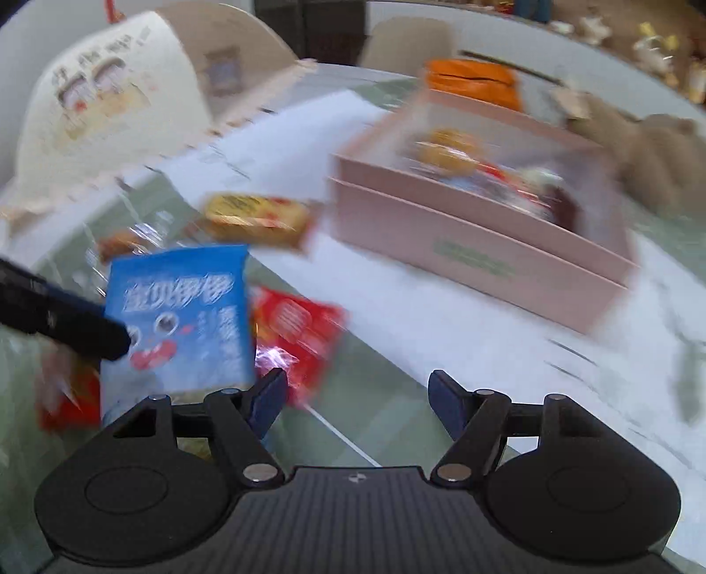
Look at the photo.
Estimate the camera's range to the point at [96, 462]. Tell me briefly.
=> Approximately 4.7cm.
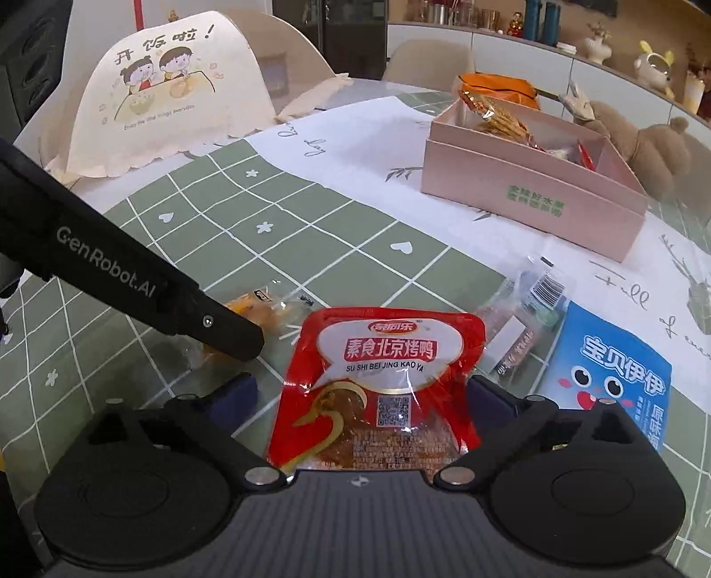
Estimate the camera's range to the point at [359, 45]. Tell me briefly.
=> Approximately 126.6cm.
